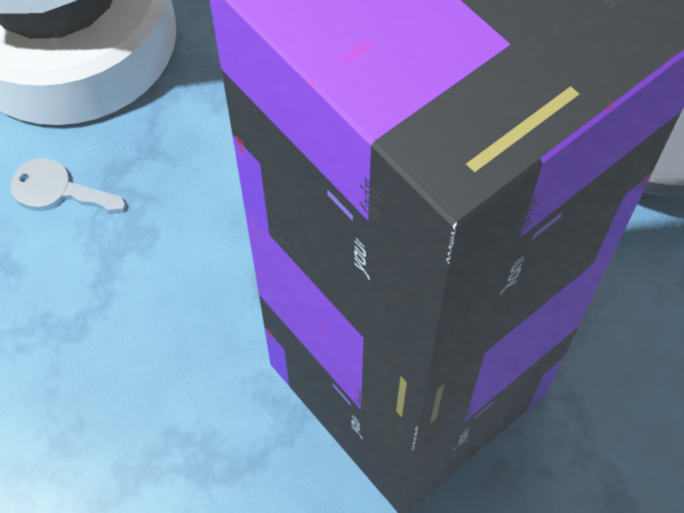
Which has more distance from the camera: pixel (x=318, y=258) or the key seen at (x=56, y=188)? the key seen at (x=56, y=188)
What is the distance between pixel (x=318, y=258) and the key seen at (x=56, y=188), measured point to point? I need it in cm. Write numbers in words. twenty centimetres
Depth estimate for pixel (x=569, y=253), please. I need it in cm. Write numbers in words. twenty-six centimetres
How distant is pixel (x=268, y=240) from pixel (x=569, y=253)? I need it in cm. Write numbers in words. eight centimetres
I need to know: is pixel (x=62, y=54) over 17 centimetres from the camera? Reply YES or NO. YES
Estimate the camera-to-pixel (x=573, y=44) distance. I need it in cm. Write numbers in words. twenty-one centimetres
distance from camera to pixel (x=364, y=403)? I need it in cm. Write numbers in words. thirty-two centimetres
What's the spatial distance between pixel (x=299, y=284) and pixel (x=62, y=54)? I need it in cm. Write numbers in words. eighteen centimetres
